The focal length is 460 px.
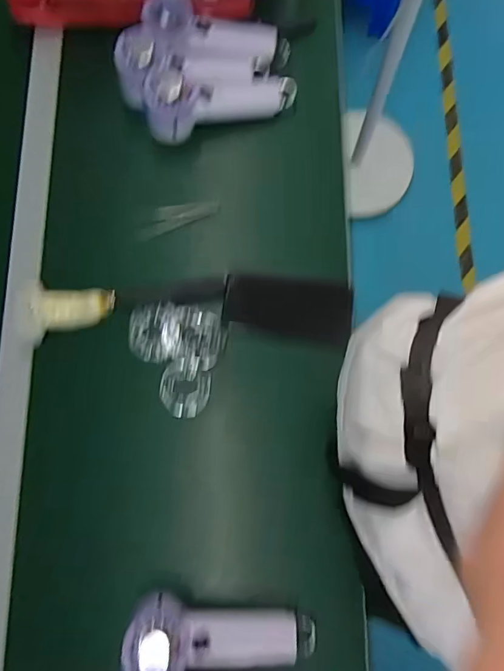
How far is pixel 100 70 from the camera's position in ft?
2.19

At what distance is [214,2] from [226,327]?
1.464 ft

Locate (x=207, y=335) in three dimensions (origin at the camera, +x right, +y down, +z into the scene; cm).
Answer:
(-5.4, 0.0, 56.5)

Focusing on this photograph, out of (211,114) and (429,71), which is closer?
(211,114)

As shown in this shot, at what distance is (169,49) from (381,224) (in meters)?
1.01

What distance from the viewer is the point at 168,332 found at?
22.06 inches

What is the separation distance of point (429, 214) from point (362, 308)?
1.220 ft

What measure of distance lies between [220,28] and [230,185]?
0.21 metres

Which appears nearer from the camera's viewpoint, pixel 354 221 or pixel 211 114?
pixel 211 114

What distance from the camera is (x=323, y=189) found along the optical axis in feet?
2.47

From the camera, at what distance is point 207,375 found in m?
0.56

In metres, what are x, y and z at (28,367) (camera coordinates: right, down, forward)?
(-0.303, 0.044, 0.625)

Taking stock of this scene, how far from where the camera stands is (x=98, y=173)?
73.5 centimetres

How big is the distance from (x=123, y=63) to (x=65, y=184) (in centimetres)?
22.6

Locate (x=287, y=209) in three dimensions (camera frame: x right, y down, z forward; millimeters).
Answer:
(60, -214, 778)

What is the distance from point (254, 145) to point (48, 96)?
307 millimetres

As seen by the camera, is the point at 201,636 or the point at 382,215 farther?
the point at 382,215

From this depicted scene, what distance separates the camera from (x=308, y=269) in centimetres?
81.8

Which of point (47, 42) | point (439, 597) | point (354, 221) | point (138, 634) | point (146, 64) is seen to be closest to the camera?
point (439, 597)

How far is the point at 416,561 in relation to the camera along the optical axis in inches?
13.21

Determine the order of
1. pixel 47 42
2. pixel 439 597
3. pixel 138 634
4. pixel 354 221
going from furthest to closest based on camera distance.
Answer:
pixel 354 221 > pixel 47 42 > pixel 138 634 > pixel 439 597

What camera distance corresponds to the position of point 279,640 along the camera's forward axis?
1.574 ft

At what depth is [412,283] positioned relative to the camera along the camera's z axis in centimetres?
146.2
